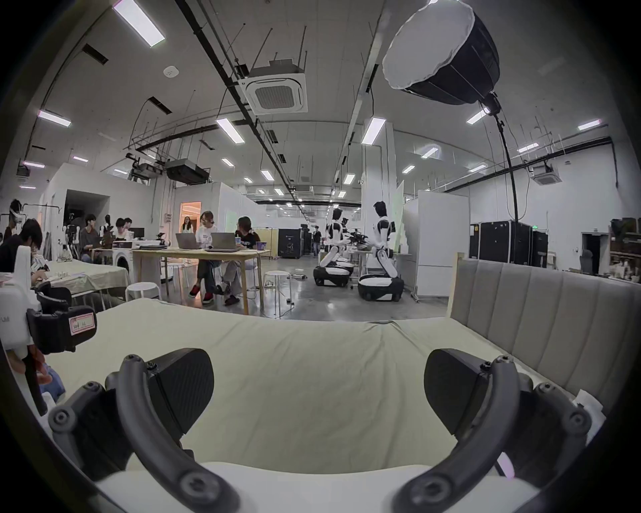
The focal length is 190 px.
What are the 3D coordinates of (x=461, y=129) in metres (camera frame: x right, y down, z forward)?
(4.621, -4.201, 4.159)

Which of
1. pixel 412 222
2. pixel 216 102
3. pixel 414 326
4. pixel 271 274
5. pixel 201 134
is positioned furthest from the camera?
pixel 201 134

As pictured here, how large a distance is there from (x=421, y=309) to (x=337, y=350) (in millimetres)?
2171

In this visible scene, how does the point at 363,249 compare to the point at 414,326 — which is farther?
the point at 363,249

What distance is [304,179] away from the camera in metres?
8.643

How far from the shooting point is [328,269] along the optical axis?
3612 millimetres

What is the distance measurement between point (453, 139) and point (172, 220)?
11.121 m

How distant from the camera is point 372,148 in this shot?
17.637 feet

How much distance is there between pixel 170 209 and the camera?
5.842 metres

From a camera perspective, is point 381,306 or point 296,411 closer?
point 296,411

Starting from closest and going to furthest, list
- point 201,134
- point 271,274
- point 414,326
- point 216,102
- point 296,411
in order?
point 296,411 < point 414,326 < point 271,274 < point 216,102 < point 201,134

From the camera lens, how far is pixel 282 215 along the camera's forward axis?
27.362 ft

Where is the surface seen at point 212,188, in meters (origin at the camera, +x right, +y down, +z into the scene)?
(-4.001, -2.543, 6.026)

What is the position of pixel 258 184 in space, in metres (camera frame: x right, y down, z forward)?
(-2.980, -3.482, 8.430)

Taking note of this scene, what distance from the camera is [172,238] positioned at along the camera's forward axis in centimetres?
605.0

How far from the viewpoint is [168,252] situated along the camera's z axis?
157.8 centimetres

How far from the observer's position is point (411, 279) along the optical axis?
3002 mm

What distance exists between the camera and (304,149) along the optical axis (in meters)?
7.136

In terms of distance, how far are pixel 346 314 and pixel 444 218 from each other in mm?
2163

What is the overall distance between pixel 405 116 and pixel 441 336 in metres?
6.329

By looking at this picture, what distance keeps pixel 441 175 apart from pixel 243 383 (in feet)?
32.734

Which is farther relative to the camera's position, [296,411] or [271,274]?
[271,274]

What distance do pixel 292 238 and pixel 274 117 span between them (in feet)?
15.930
